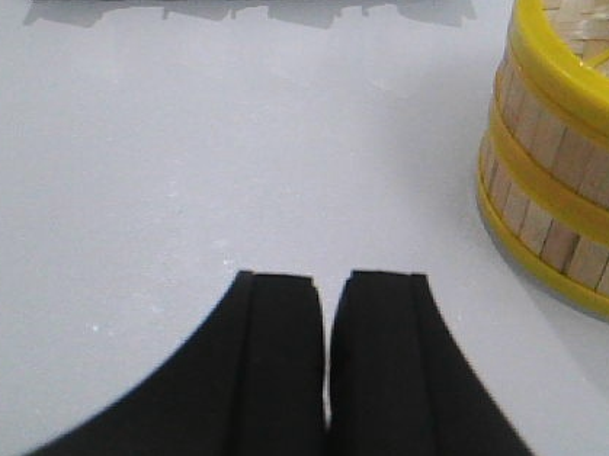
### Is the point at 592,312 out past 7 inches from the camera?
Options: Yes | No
Yes

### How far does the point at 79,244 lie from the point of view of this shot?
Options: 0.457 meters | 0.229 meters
0.457 meters

